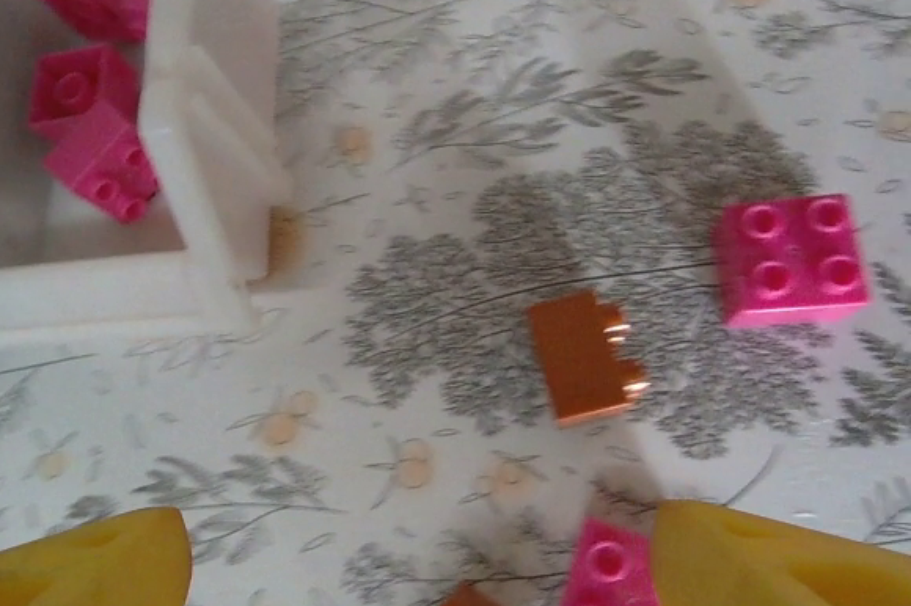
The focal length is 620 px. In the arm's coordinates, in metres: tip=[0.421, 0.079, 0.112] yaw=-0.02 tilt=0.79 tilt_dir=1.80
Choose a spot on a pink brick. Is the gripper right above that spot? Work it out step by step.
Pink brick: at (787, 251)
Where the gripper would land: (495, 519)
Error right in the image ~ 0.085 m
Error up in the image ~ 0.067 m
Image right, in the arm's axes = (cos(yaw), sin(yaw)) = (cos(-0.02), sin(-0.02)) = (1.000, -0.020)
Image up, in the arm's axes = (-sin(yaw), cos(yaw)) = (0.020, 1.000)
Move = error right * image right + error up * image up = 0.085 * (1.000, -0.020) + 0.067 * (0.020, 1.000) = (0.086, 0.065) m
New position = tip + move = (0.421, 0.079) + (0.086, 0.065) = (0.507, 0.144) m
Length of the move = sqrt(0.086**2 + 0.065**2) = 0.108 m
Lined up (within 0.02 m)? 0.108 >= 0.02, so no
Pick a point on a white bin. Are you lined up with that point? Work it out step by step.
White bin: at (79, 262)
Where the gripper would land: (495, 519)
Error right in the image ~ -0.115 m
Error up in the image ~ 0.076 m
Image right, in the arm's axes = (cos(yaw), sin(yaw)) = (cos(-0.02), sin(-0.02)) = (1.000, -0.020)
Image up, in the arm's axes = (-sin(yaw), cos(yaw)) = (0.020, 1.000)
Move = error right * image right + error up * image up = -0.115 * (1.000, -0.020) + 0.076 * (0.020, 1.000) = (-0.113, 0.078) m
New position = tip + move = (0.421, 0.079) + (-0.113, 0.078) = (0.308, 0.157) m
Length of the move = sqrt((-0.113)**2 + 0.078**2) = 0.137 m
Lined up (within 0.02 m)? 0.137 >= 0.02, so no
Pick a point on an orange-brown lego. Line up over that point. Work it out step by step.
Orange-brown lego: at (577, 330)
Where the gripper would land: (495, 519)
Error right in the image ~ 0.028 m
Error up in the image ~ 0.048 m
Image right, in the arm's axes = (cos(yaw), sin(yaw)) = (cos(-0.02), sin(-0.02)) = (1.000, -0.020)
Image up, in the arm's axes = (-sin(yaw), cos(yaw)) = (0.020, 1.000)
Move = error right * image right + error up * image up = 0.028 * (1.000, -0.020) + 0.048 * (0.020, 1.000) = (0.029, 0.047) m
New position = tip + move = (0.421, 0.079) + (0.029, 0.047) = (0.450, 0.126) m
Length of the move = sqrt(0.029**2 + 0.047**2) = 0.055 m
Lined up before moving (within 0.02 m)? 0.055 >= 0.02, so no
